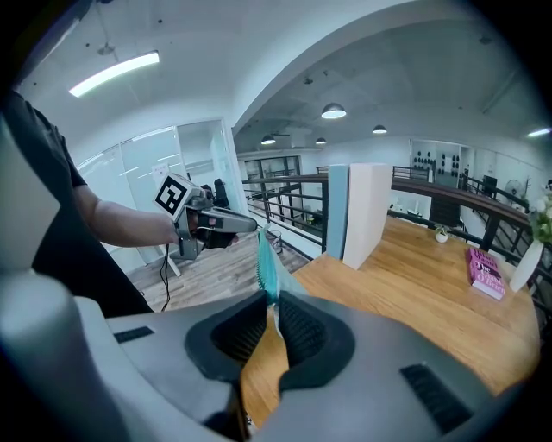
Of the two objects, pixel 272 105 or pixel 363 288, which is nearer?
pixel 363 288

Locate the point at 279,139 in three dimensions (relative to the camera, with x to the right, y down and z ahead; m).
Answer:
(0.125, -3.306, 4.450)

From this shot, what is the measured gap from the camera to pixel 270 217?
2.555 m

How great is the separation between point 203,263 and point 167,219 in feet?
6.422

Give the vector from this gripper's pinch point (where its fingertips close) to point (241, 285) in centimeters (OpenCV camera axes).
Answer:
(-40.7, 65.8, 134.7)

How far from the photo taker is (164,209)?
0.192 meters

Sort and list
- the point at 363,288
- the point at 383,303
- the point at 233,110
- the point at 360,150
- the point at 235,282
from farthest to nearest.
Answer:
the point at 360,150 → the point at 233,110 → the point at 235,282 → the point at 363,288 → the point at 383,303

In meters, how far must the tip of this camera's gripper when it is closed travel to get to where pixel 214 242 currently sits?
0.214

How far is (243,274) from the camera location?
5.217 feet

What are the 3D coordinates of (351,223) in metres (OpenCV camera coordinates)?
(0.219, -0.008, 0.346)

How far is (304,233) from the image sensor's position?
1.914 metres

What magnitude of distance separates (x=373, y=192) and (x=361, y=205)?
4.6cm

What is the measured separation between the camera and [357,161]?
16.070 ft

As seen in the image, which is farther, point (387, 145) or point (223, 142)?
point (387, 145)

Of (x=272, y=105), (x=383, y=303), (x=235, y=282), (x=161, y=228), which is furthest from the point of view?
(x=272, y=105)

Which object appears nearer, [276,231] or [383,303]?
[383,303]

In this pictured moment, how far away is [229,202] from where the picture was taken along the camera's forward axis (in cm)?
345.4

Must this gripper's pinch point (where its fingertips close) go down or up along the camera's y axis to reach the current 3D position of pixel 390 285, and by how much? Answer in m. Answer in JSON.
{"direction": "down", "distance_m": 0.123}

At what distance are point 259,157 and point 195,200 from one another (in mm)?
5827

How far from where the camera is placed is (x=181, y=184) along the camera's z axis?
0.193m

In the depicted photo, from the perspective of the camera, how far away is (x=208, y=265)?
1.817 metres

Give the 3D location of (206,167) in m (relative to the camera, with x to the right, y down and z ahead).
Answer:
(-2.528, -2.151, 4.204)

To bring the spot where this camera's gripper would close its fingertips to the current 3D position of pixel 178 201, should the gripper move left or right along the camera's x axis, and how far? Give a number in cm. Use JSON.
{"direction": "left", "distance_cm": 16.3}

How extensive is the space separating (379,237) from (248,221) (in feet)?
1.701

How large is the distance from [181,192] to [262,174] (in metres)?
6.085

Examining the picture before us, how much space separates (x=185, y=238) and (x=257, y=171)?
19.820ft

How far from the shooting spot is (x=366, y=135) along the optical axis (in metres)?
3.845
